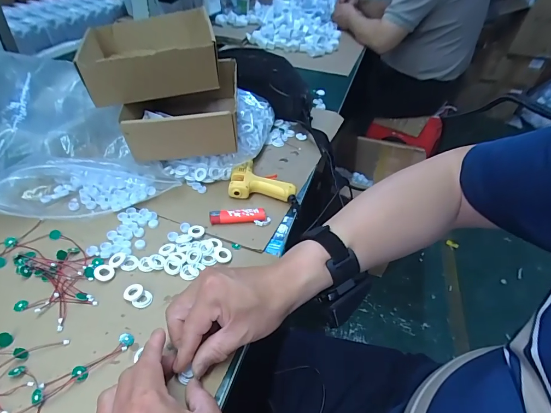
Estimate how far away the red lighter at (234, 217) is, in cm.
48.2
